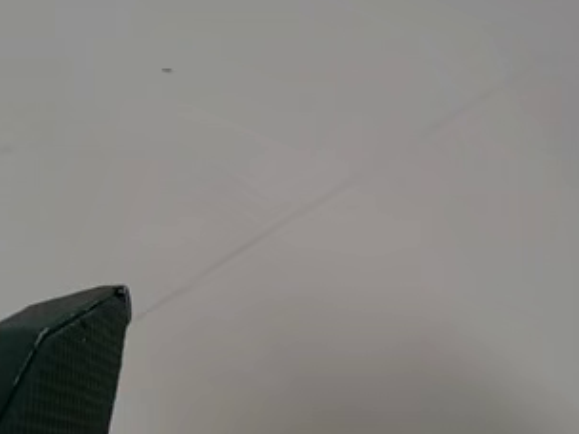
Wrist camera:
The depth gap between the spot at pixel column 341, row 238 and the farther spot at pixel column 440, row 122 is 5.4 cm.
The distance between the lens and the spot at pixel column 21, row 164 is 38.8 cm.
The spot at pixel column 414, row 153 has a depth from the camera of 36.5 cm.
Between the spot at pixel column 351, row 160 and the spot at pixel column 271, row 271, the one lying at greater depth is the spot at pixel column 351, row 160.
From the spot at pixel column 341, row 238 to the spot at pixel column 351, row 160 it is 5.4 cm.
The estimated distance from the spot at pixel column 271, row 271 to the spot at pixel column 414, row 153 is 10.1 cm.
